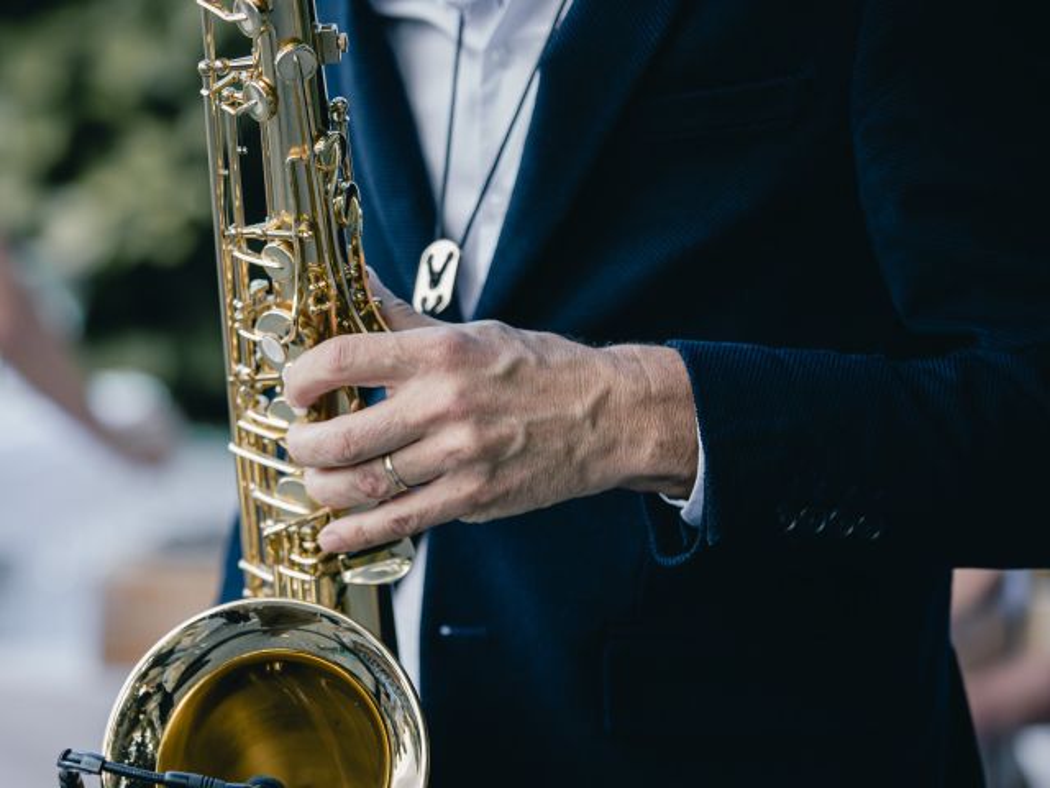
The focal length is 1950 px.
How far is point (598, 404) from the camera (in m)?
0.852
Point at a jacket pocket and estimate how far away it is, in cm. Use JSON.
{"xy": [724, 109], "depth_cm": 91.2}
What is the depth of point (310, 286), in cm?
92.9
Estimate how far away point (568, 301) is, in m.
0.951
